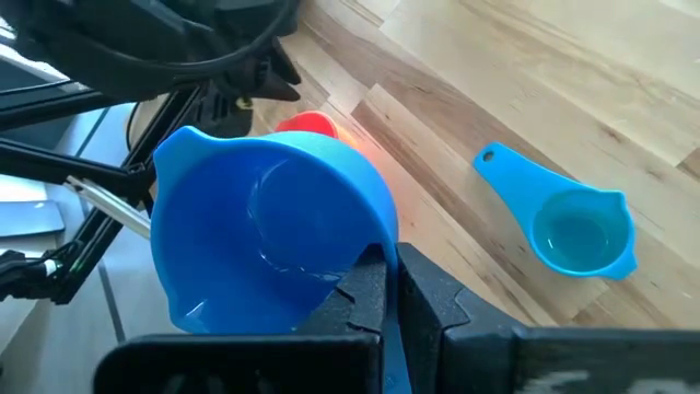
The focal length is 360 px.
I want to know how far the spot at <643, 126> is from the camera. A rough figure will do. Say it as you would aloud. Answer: twenty-five centimetres
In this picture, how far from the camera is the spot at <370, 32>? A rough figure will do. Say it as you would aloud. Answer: forty centimetres
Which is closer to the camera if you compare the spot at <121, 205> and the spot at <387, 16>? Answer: the spot at <387, 16>
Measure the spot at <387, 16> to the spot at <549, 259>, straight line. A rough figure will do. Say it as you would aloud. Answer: thirty centimetres
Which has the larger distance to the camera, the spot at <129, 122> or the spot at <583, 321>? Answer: the spot at <129, 122>
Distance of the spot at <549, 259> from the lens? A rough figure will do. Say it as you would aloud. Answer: twenty-four centimetres
